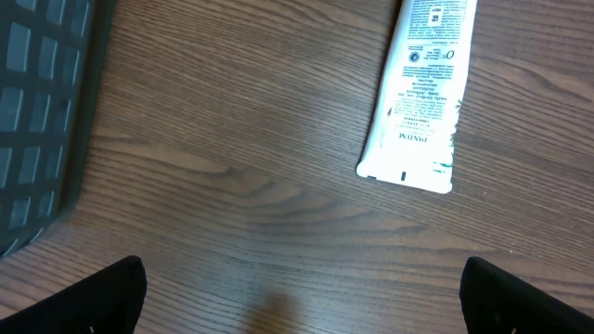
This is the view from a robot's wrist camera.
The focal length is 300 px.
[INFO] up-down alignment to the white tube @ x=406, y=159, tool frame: 27 mm down
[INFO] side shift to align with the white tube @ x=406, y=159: 87 mm to the right
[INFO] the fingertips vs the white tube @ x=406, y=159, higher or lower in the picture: lower
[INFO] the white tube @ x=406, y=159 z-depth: 240 mm
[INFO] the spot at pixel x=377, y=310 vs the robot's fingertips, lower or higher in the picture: lower
